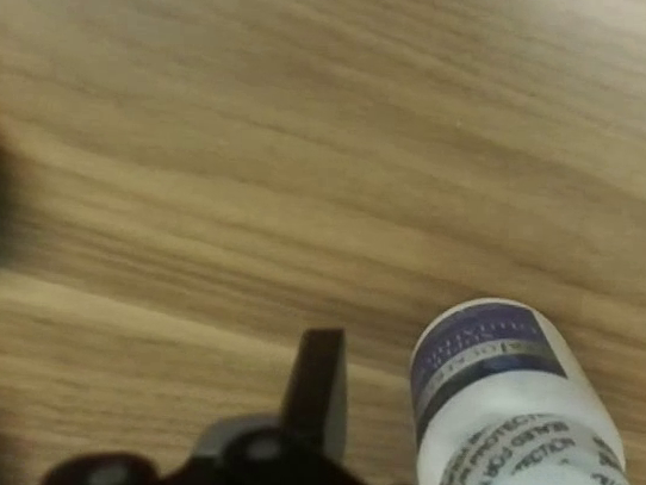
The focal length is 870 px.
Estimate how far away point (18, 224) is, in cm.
23.8
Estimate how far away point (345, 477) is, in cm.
10.9
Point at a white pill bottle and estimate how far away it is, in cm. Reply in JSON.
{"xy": [522, 453], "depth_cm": 17.1}
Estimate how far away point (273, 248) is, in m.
0.243
